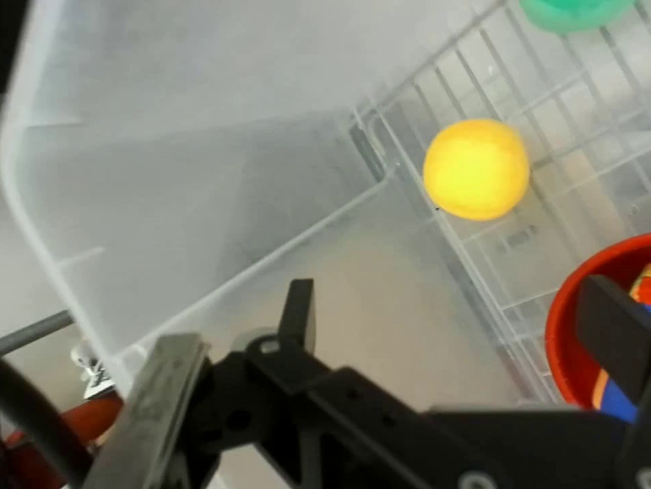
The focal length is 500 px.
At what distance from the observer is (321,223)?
351 millimetres

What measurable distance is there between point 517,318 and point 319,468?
31.8 centimetres

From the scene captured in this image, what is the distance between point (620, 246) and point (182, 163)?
25.1 cm

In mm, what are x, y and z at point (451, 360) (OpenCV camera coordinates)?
(96, 88, 371)

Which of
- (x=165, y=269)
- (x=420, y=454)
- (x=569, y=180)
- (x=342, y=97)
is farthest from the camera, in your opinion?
(x=342, y=97)

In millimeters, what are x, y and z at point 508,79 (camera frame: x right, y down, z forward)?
(122, -110, 323)

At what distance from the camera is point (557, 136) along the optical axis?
31.5 cm

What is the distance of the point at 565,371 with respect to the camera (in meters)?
0.316

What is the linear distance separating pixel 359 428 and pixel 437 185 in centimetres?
24.9

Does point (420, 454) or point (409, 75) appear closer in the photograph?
point (420, 454)

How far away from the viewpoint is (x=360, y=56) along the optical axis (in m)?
0.319

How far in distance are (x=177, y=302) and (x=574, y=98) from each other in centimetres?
26.6

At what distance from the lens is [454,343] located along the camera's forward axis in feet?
1.238

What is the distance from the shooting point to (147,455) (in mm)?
85

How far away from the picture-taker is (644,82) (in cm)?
27.5

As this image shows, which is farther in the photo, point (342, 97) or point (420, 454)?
point (342, 97)

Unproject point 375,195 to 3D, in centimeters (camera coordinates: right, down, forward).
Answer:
(4.0, -3.9, 39.2)

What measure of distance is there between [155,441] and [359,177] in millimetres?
332

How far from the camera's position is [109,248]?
0.856 feet

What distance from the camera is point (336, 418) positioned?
0.089 metres

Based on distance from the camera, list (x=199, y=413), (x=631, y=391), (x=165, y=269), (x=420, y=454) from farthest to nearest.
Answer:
(x=165, y=269)
(x=631, y=391)
(x=199, y=413)
(x=420, y=454)

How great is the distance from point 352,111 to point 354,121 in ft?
0.039
